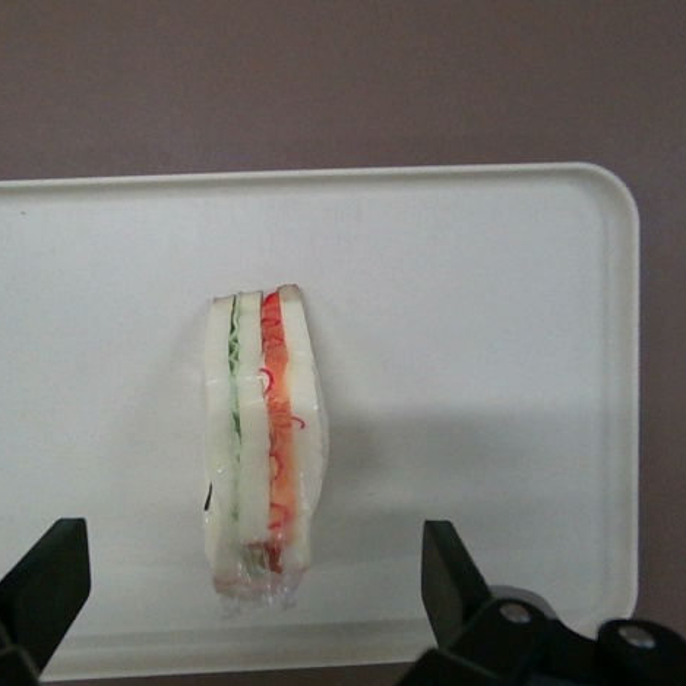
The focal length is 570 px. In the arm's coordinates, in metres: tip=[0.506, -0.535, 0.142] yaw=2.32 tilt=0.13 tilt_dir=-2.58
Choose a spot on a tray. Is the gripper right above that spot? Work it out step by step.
Tray: pixel (487, 310)
Spot straight below the gripper: (267, 474)
Error right in the image: about 0.117 m
Error up in the image: about 0.064 m
Image right, in the arm's axes = (cos(yaw), sin(yaw)) = (cos(2.32), sin(2.32)) = (-0.681, 0.732)
Image up, in the arm's axes = (-sin(yaw), cos(yaw)) = (-0.732, -0.681)
Move = error right * image right + error up * image up = 0.117 * (-0.681, 0.732) + 0.064 * (-0.732, -0.681) = (-0.127, 0.042) m
Target = tip + move = (0.506, -0.535) + (-0.127, 0.042) = (0.379, -0.493) m
Length of the move = sqrt((-0.127)^2 + 0.042^2) = 0.134 m
Lined up (within 0.02 m)? 0.134 >= 0.02, so no
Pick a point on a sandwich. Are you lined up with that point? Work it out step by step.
Sandwich: pixel (262, 436)
Spot straight below the gripper: (267, 474)
Error right in the image: about -0.001 m
Error up in the image: about 0.013 m
Image right, in the arm's axes = (cos(yaw), sin(yaw)) = (cos(2.32), sin(2.32)) = (-0.681, 0.732)
Image up, in the arm's axes = (-sin(yaw), cos(yaw)) = (-0.732, -0.681)
Move = error right * image right + error up * image up = -0.001 * (-0.681, 0.732) + 0.013 * (-0.732, -0.681) = (-0.009, -0.010) m
Target = tip + move = (0.506, -0.535) + (-0.009, -0.010) = (0.497, -0.545) m
Length of the move = sqrt((-0.009)^2 + (-0.010)^2) = 0.013 m
Lined up (within 0.02 m)? 0.013 < 0.02, so yes
